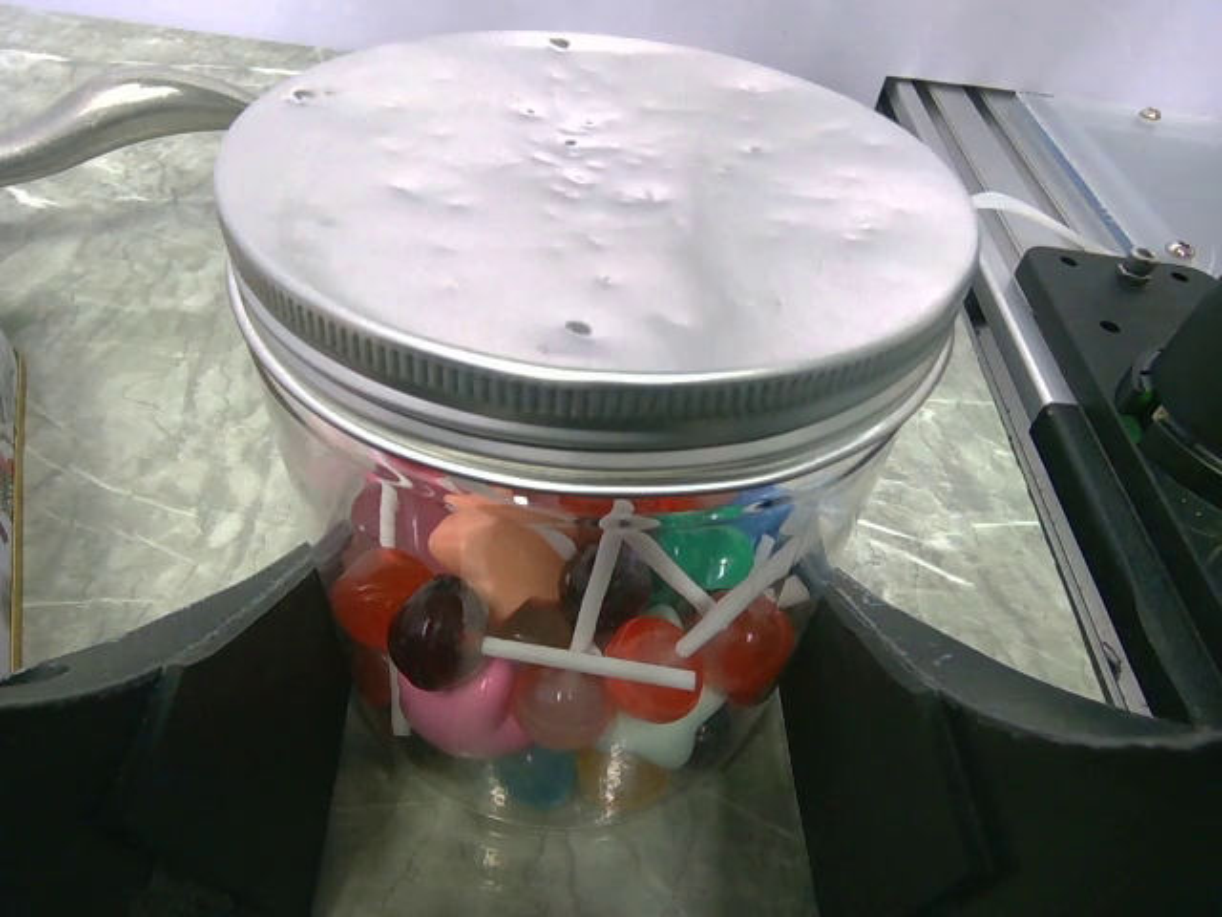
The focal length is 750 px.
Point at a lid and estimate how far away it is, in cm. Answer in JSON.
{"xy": [617, 247], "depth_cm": 6.8}
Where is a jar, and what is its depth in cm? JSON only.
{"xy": [596, 306], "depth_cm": 6.1}
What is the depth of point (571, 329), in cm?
5.9
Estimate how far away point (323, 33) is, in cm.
40.5
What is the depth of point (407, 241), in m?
0.066
